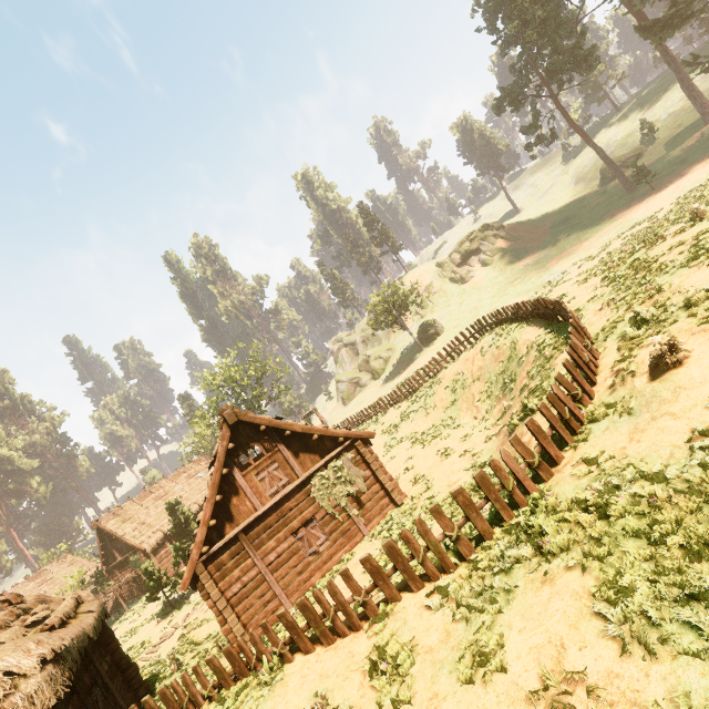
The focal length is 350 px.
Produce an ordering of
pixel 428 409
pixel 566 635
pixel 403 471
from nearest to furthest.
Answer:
pixel 566 635, pixel 403 471, pixel 428 409

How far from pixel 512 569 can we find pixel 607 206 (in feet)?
166

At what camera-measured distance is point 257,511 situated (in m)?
14.6

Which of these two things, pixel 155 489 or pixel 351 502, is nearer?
pixel 351 502

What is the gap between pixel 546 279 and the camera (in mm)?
35531

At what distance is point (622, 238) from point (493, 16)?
3360cm

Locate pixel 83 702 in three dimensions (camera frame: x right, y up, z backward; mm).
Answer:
(-7056, -9076, -9234)

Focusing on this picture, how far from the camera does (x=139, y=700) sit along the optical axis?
40.5ft

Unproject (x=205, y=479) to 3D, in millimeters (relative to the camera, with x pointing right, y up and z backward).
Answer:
(-16602, -13887, -39500)

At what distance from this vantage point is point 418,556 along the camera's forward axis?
25.2 ft

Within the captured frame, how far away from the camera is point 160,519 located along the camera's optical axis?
110ft

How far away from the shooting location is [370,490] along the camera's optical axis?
15.8 m

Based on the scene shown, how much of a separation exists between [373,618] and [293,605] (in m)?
7.70

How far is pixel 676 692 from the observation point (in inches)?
143

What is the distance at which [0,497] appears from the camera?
68438 mm

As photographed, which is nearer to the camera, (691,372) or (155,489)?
(691,372)

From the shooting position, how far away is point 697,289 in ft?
30.2

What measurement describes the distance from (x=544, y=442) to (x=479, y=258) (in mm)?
52912

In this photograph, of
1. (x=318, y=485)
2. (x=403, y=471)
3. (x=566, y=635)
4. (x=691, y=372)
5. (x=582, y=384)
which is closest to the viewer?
(x=566, y=635)

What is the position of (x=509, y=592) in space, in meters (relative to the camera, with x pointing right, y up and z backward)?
(2.63, -4.05, -6.04)

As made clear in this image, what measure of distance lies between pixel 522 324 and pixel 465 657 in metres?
16.7

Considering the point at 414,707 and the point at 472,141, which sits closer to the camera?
the point at 414,707

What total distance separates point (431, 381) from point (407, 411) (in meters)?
3.14
